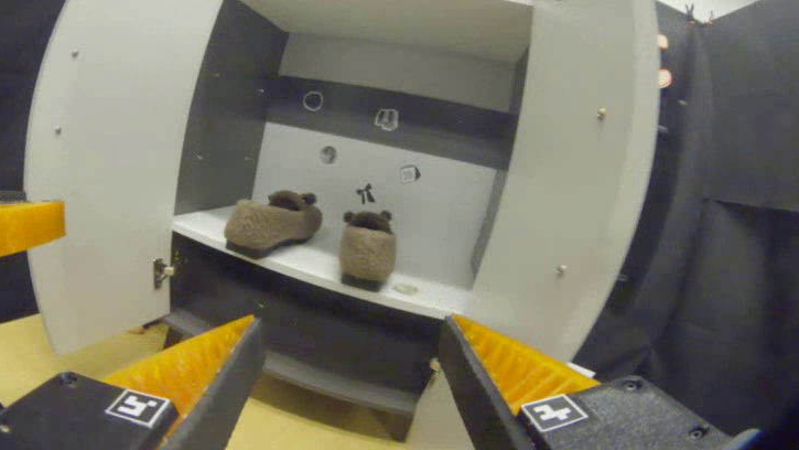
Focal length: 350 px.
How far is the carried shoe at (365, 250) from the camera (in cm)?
41.8
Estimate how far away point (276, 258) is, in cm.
46.0
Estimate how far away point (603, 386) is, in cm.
6.6
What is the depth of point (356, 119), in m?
0.684
